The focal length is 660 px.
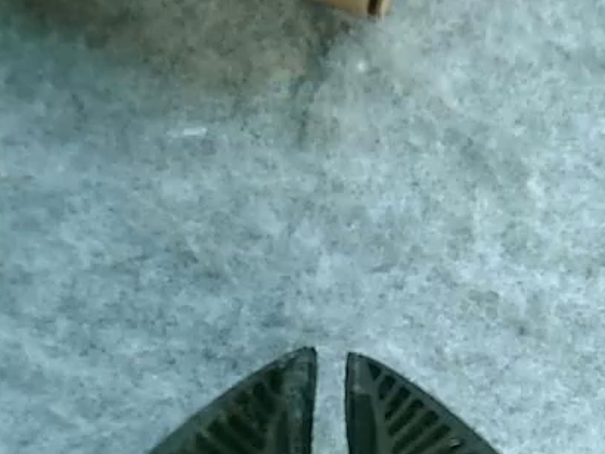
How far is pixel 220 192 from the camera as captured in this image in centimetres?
13.0

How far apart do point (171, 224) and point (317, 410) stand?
4.5 centimetres

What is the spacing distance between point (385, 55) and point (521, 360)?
0.218 feet

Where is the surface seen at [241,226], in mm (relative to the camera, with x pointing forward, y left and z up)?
(130, 12, 0)

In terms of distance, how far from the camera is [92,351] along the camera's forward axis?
0.127 m

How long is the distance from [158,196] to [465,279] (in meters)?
0.061

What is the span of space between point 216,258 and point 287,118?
0.031 meters

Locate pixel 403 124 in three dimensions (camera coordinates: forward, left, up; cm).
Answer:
(13.2, -2.0, 2.0)

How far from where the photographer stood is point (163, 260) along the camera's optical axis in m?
0.129

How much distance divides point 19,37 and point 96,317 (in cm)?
5.5

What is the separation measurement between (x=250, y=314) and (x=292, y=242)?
0.016m

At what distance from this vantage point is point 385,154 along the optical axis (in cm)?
13.1

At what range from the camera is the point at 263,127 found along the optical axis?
132mm

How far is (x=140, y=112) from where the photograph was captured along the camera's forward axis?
0.133m

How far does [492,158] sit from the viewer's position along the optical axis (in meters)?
0.131

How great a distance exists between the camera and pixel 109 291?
0.422 ft

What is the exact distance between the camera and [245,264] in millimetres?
129

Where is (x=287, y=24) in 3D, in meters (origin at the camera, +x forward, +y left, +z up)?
(0.135, 0.003, 0.040)
